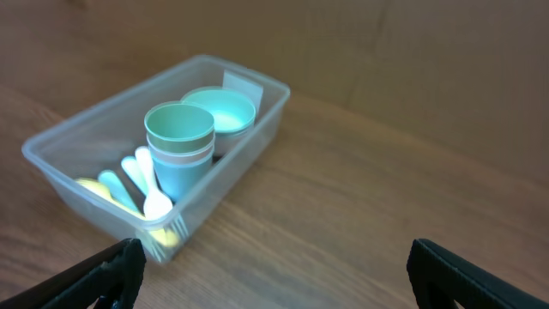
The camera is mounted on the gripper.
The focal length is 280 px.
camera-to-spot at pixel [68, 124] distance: 31.6 cm
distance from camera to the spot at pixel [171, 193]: 34.7 cm
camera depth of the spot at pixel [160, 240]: 27.1 cm
